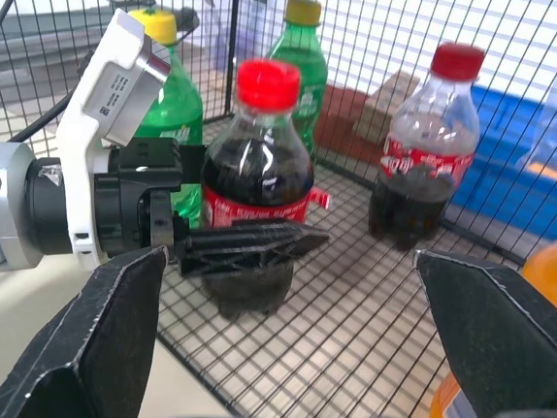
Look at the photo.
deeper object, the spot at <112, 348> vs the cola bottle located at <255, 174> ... The cola bottle located at <255, 174>
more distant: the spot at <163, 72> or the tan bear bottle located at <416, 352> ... Tan bear bottle not visible
